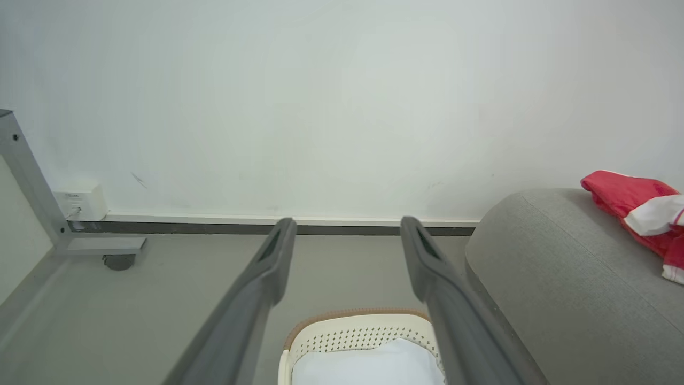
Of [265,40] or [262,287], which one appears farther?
[265,40]

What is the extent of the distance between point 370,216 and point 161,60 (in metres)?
0.665

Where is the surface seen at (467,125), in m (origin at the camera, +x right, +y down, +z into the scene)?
(0.351, -0.219, 0.719)

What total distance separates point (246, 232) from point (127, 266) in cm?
30.3

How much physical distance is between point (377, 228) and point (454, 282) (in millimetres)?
810

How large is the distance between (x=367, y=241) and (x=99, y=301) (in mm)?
707

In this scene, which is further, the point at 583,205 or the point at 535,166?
the point at 535,166

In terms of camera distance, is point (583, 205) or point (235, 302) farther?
point (583, 205)

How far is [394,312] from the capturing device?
0.485 metres

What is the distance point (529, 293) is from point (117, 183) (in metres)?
0.991

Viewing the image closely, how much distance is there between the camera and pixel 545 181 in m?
0.876

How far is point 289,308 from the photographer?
0.620 m

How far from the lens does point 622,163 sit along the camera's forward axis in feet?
2.892

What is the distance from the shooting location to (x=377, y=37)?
56.6 centimetres

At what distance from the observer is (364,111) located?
0.653 metres

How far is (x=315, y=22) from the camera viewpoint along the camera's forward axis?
0.534m

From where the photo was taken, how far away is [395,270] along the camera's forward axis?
776 millimetres

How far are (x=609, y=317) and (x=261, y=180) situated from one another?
0.757 m

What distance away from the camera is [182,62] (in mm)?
535

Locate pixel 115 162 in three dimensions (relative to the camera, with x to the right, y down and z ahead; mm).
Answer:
(-560, -105, 623)

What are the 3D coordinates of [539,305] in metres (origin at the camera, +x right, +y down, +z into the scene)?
(0.375, 0.191, 0.480)

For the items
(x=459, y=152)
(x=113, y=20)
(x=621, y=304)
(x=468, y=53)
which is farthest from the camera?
(x=459, y=152)

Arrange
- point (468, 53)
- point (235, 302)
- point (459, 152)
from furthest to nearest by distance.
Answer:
point (459, 152), point (468, 53), point (235, 302)
